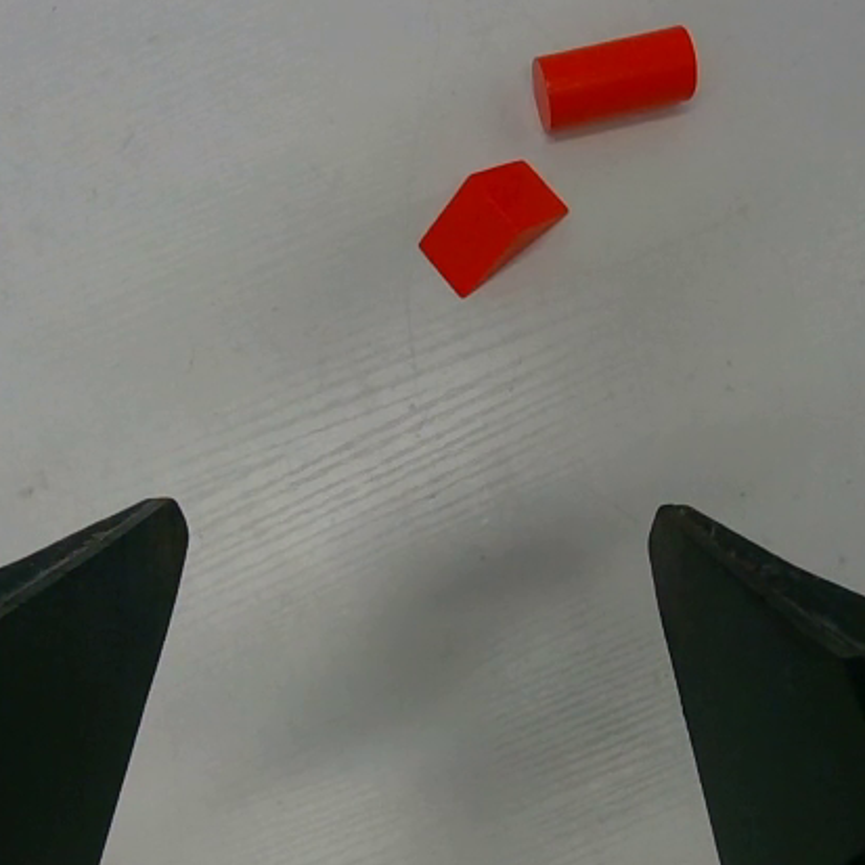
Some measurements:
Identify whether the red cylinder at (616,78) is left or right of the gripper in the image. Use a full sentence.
Aligning the TCP with the red cylinder at (616,78) requires a shift to the right.
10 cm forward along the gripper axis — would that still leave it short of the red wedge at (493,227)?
Yes.
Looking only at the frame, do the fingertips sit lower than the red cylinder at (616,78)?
Yes.
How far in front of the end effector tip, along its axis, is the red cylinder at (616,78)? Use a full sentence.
Along the tool axis, the red cylinder at (616,78) sits beyond the tool tip by 17.3 cm.
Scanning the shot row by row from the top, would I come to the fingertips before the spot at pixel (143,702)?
Yes.
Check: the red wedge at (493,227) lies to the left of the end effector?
No.
